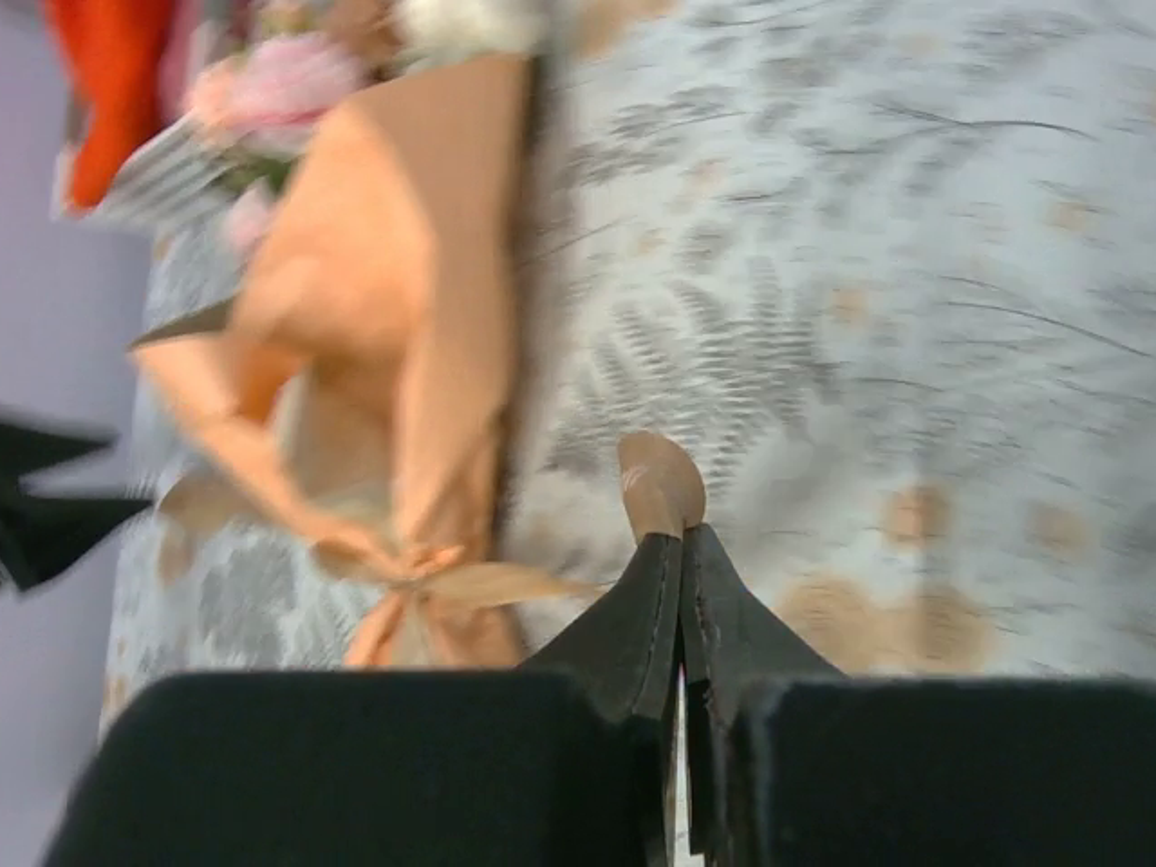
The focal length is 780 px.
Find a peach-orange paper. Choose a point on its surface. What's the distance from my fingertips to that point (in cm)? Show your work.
Where the fingertips would meet: pixel (684, 539), depth ≈ 14.9 cm
Peach-orange paper: pixel (369, 315), depth ≈ 34.9 cm
Forward = object depth − fingertip depth = 34.9 − 14.9 = 20.0 cm
Right of the fingertips ≈ -14.2 cm
Down from the fingertips ≈ -7.5 cm
Straight-line distance = √(forward² + right² + down²) = √(20.0² + (-14.2)² + (-7.5)²) = 25.6 cm
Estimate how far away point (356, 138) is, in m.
0.313
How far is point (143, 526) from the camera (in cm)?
68.9
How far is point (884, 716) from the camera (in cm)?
3.2
